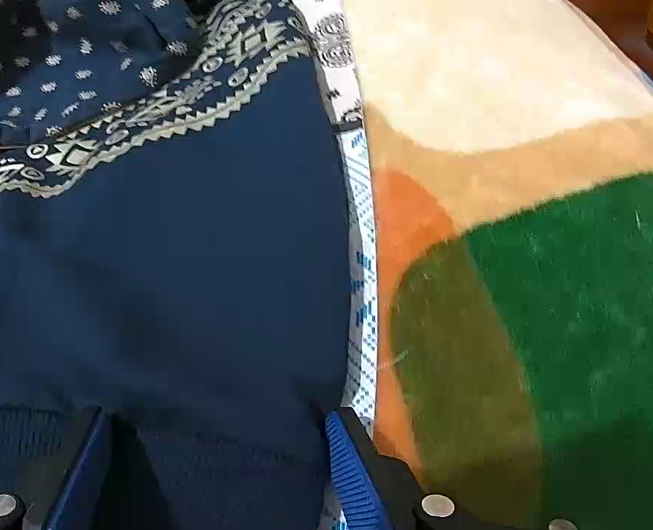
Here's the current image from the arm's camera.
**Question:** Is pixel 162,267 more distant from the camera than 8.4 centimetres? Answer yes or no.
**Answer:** Yes

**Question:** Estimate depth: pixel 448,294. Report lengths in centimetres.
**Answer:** 13.5 centimetres

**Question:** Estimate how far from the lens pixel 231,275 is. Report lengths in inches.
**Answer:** 5.3 inches

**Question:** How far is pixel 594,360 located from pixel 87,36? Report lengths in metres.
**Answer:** 0.295 metres

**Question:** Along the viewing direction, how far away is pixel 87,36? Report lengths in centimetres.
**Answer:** 22.1 centimetres

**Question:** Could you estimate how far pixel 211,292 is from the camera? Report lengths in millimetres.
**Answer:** 130 millimetres

